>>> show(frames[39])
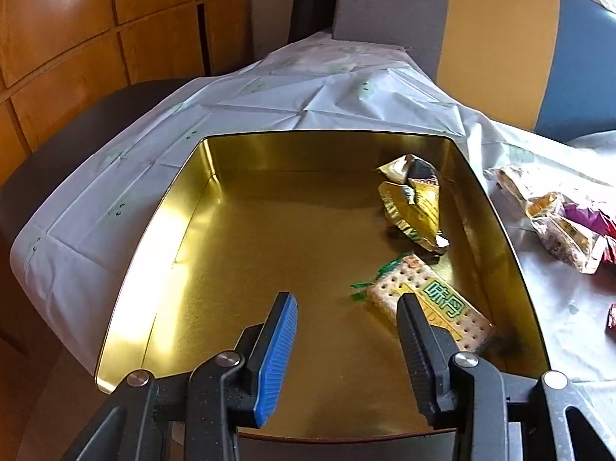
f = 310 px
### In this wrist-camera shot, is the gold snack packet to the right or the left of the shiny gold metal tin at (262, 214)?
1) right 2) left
1

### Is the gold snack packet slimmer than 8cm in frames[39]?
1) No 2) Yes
2

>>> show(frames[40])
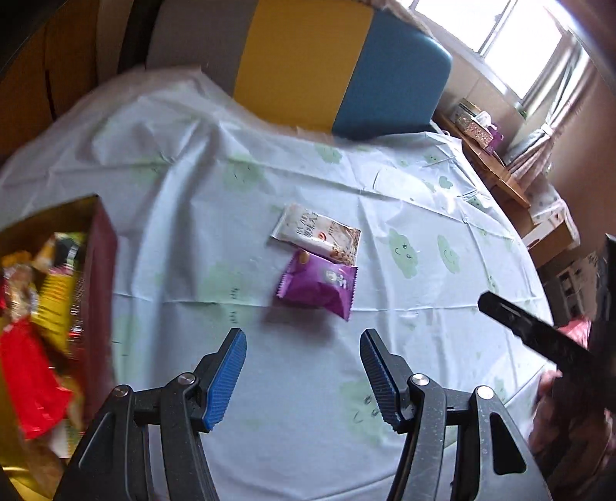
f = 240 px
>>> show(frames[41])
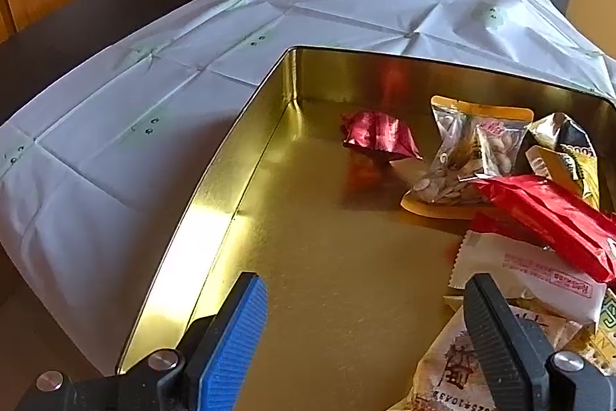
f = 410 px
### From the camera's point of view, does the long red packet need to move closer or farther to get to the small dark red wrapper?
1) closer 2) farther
2

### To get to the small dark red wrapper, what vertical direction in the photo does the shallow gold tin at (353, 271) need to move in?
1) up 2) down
1

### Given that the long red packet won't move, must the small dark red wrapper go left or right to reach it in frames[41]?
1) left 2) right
2

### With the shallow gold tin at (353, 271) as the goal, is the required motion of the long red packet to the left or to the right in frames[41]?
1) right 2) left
2

